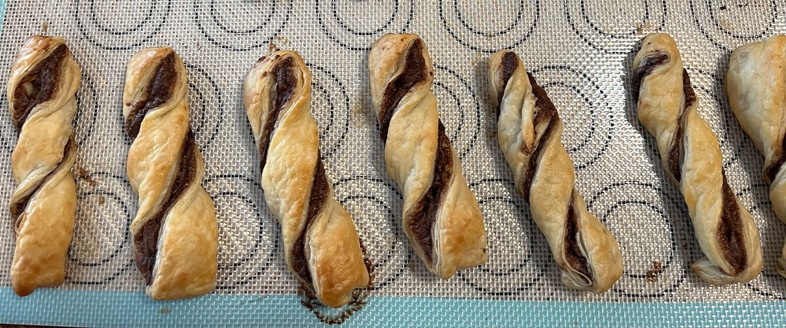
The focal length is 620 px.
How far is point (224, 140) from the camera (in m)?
0.288
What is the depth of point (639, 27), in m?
0.307
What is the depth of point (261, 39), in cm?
30.2
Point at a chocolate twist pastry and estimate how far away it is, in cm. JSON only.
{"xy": [42, 161], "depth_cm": 26.9}
